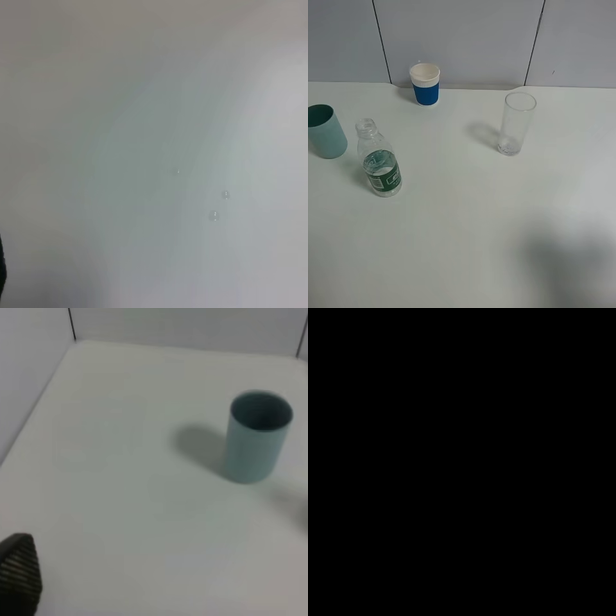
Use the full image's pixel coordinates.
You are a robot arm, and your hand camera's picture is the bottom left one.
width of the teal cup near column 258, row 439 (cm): 6.4
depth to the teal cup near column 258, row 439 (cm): 43.3
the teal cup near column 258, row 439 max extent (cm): 11.3
